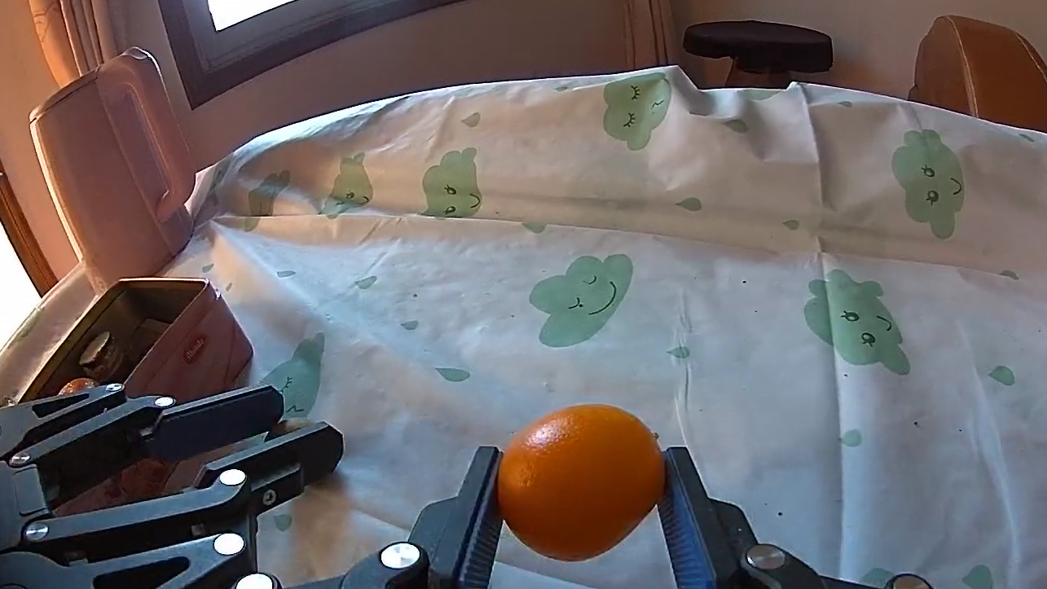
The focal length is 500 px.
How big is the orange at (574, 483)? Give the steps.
True size: about 3.8 cm
Edges: (509, 526), (652, 433)
Size in pixels = sqrt((652 - 509)^2 + (526 - 433)^2) = 171 px
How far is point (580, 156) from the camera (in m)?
0.28
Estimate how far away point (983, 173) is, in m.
0.20
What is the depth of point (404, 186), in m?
0.31
